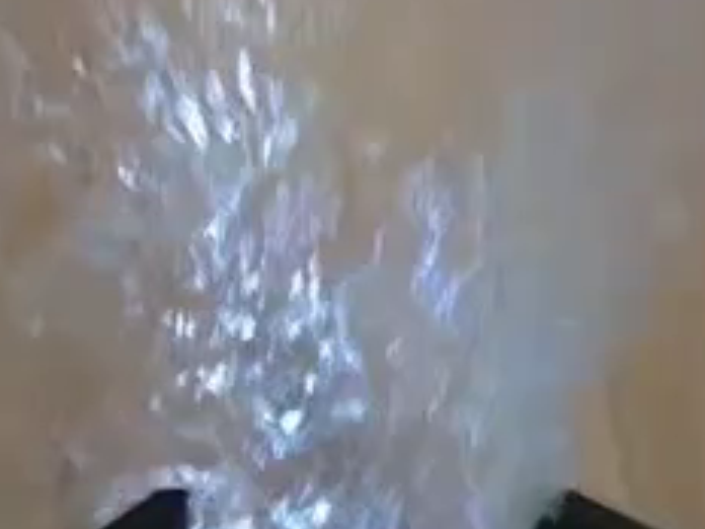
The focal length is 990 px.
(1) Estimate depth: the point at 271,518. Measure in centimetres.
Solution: 17.2
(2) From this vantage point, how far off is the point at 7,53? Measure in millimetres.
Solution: 195
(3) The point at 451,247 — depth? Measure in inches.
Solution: 7.9
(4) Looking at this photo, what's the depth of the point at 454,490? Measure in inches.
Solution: 7.2
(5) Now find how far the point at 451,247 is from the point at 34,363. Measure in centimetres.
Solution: 8.5
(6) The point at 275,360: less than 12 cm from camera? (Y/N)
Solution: N
